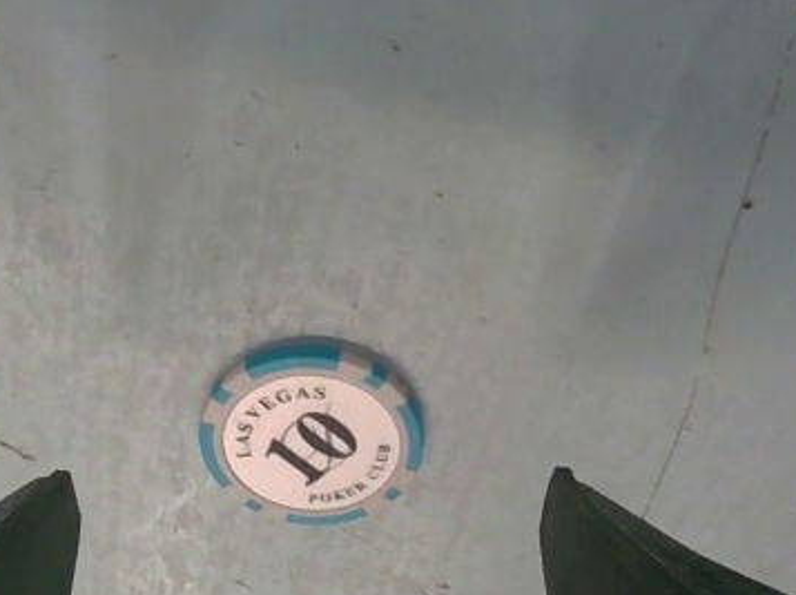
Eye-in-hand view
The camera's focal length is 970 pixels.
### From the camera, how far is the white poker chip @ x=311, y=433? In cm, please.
The white poker chip @ x=311, y=433 sits about 17.4cm away.

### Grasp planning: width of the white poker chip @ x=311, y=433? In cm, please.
The white poker chip @ x=311, y=433: about 4.1cm.

